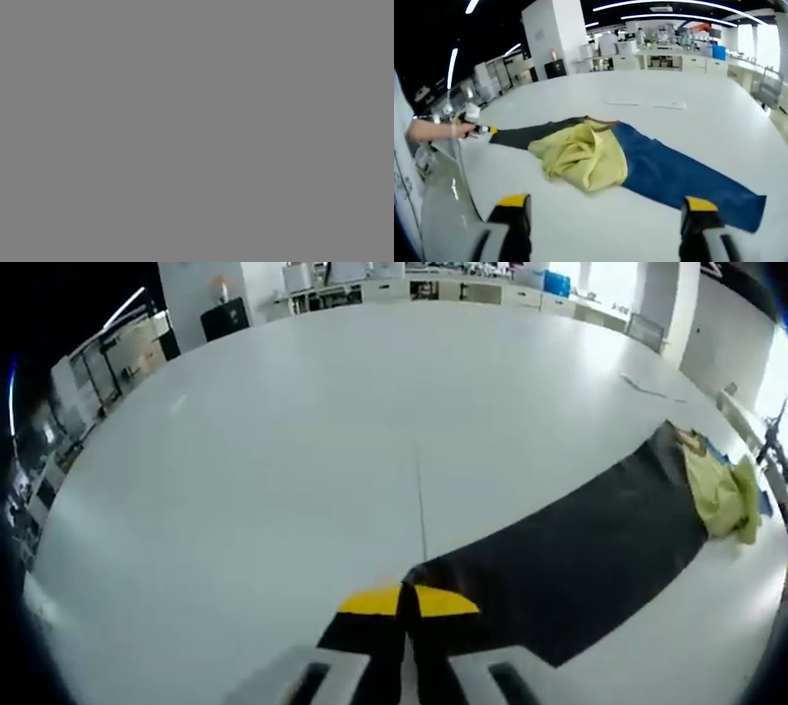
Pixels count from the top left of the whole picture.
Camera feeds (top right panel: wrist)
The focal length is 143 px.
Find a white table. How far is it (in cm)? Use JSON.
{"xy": [665, 89], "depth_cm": 60.8}
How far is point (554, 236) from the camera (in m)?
0.187
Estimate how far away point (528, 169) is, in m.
0.332
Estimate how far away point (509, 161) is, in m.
0.370
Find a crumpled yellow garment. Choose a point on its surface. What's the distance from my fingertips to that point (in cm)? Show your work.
Where the fingertips would meet: at (616, 189), depth ≈ 12.8 cm
Crumpled yellow garment: at (582, 153), depth ≈ 30.5 cm
Forward = object depth − fingertip depth = 30.5 − 12.8 = 17.7 cm
Right of the fingertips ≈ -5.8 cm
Down from the fingertips ≈ -0.7 cm
Total distance = √(forward² + right² + down²) = √(17.7² + (-5.8)² + (-0.7)²) = 18.6 cm
